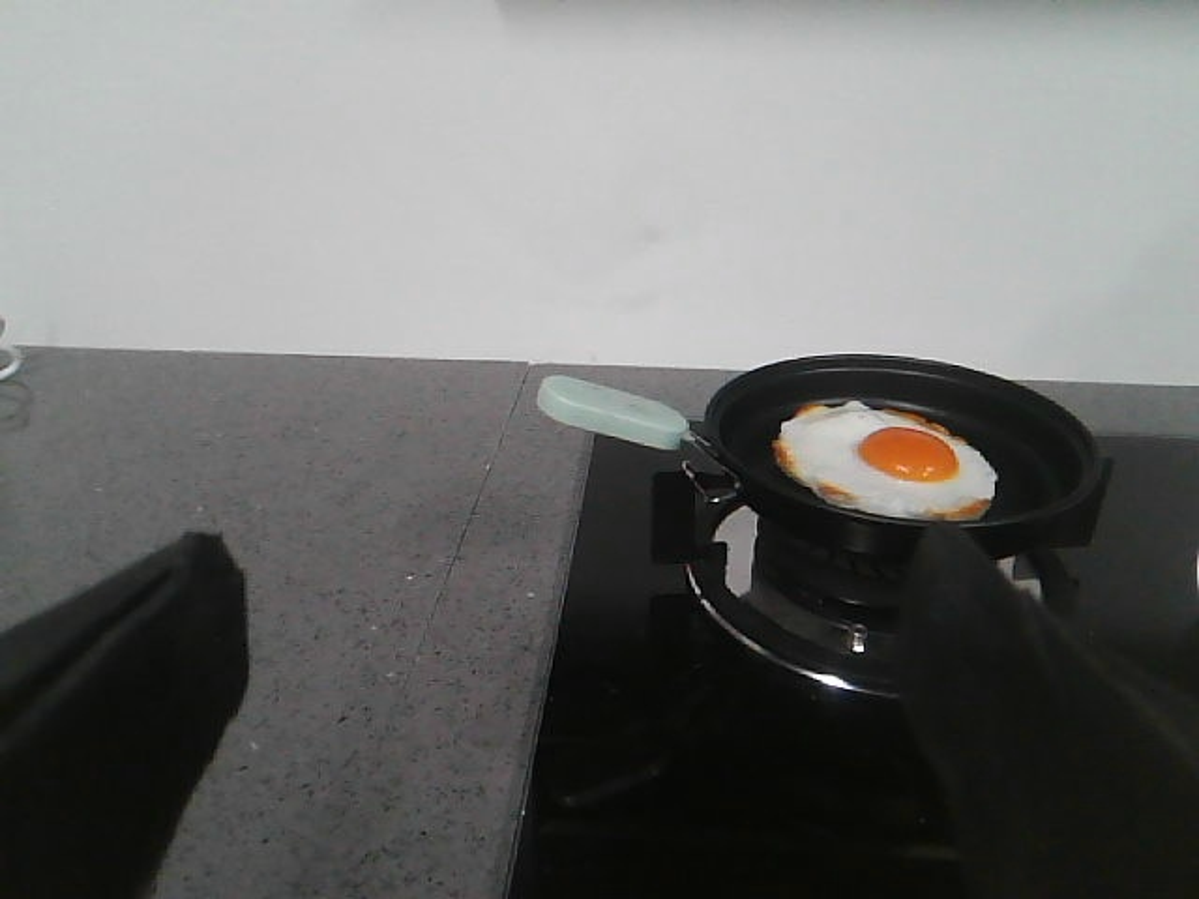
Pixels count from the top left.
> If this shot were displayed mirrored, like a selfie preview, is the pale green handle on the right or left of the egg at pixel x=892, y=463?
Right.
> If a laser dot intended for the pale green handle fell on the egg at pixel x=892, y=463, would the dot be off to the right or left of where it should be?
Right.
